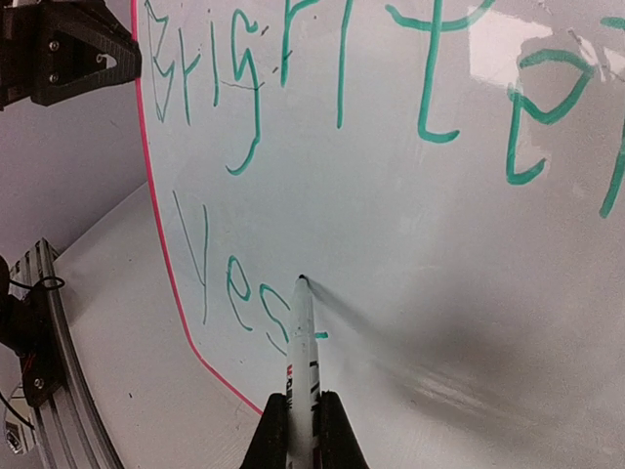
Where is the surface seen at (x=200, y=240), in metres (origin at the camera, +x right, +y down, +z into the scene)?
(-0.058, 0.003, 0.179)

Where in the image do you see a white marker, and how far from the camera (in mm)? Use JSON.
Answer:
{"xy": [301, 338], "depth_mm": 107}

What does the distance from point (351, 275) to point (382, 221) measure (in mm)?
25

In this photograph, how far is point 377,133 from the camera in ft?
0.29

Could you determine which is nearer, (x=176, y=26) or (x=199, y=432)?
(x=176, y=26)

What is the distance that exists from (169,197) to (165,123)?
0.05m

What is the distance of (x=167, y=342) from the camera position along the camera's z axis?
31.6 centimetres

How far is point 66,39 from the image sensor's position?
0.14 metres

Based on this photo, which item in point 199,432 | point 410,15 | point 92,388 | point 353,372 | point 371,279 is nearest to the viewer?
point 410,15

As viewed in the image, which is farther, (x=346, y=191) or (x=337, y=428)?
(x=346, y=191)

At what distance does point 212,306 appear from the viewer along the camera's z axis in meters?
0.20

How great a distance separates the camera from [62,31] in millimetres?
133

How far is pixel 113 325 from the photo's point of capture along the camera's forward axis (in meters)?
0.34

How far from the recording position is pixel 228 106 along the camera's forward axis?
0.404 feet

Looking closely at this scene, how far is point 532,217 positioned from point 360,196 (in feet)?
0.16

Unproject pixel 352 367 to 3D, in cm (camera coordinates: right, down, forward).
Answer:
(1.9, 5.6, 13.4)

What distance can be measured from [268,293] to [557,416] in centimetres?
12.8

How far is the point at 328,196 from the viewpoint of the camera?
10.8cm
